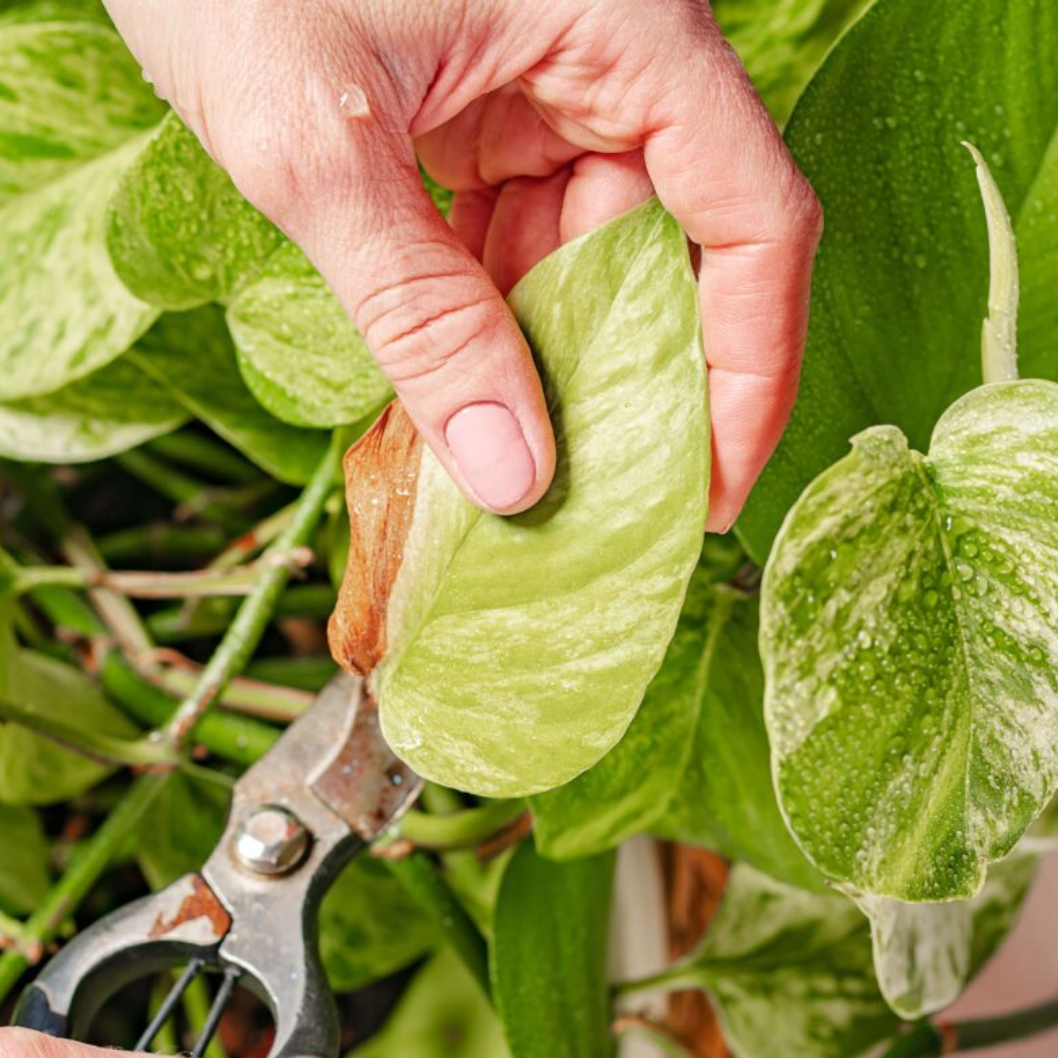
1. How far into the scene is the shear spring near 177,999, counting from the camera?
333 millimeters
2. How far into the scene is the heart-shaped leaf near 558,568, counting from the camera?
294 millimeters
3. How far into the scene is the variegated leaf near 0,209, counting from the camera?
414 millimeters
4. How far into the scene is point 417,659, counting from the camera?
305 millimeters
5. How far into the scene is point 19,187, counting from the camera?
412 millimeters
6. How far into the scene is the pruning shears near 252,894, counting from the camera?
347 millimeters
